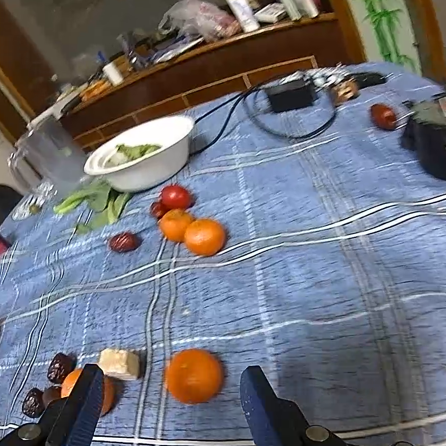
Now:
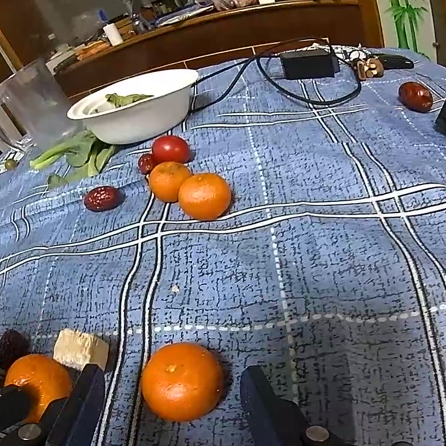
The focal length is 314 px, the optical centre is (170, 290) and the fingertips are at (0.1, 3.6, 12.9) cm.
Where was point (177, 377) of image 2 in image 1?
[189, 373]
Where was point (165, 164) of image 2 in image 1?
[172, 212]
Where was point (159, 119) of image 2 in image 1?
[164, 167]
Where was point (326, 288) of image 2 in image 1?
[296, 301]
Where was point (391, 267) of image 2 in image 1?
[347, 280]
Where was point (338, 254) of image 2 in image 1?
[305, 274]
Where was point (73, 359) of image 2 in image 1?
[114, 369]
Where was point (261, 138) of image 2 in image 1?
[249, 179]
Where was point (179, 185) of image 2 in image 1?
[183, 229]
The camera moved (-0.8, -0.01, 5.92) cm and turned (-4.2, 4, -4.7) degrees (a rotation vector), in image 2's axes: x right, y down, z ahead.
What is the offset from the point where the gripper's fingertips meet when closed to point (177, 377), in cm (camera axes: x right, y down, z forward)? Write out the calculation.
Same point in image 1: (189, 373)
Lens distortion: small
With the camera's turn undone = (189, 373) rotated by (4.2, -4, 4.7) degrees = (161, 349)
Disparity in y = 349 - 377 = -28 px
Pixels from centre = 349 - 290 = 59 px
Depth = (focal length * move down - pixels from centre * move ahead) / disparity = (314 * (-0.01) - 59 * 5.92) / (-28) = (-3.14 - 349.28) / (-28) = -352.42 / (-28) = 12.6 cm
Right of the camera = (x - centre x) * depth / focal length = (177 - 170) * 12.6 / 314 = 0.3 cm
Down from the camera = (y - centre y) * depth / focal length = (377 - 290) * 12.6 / 314 = 3.5 cm
Offset = (right, down, depth) - fingertips = (0.3, 3.5, 12.6) - (0.1, 3.6, 12.9) = (0.2, -0.1, -0.3) cm
Between the fingers? yes
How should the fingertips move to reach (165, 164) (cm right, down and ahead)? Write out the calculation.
Same point in image 1: (172, 212)
Lens distortion: too large to triangulate
Depth by eye ~ 21.6 cm
Right of the camera ~ -0.4 cm
Down from the camera ~ -9.2 cm
Offset = (right, down, depth) - fingertips = (-0.4, -9.2, 21.6) - (0.1, 3.6, 12.9) = (-0.5, -12.8, 8.7) cm
Between the fingers? no
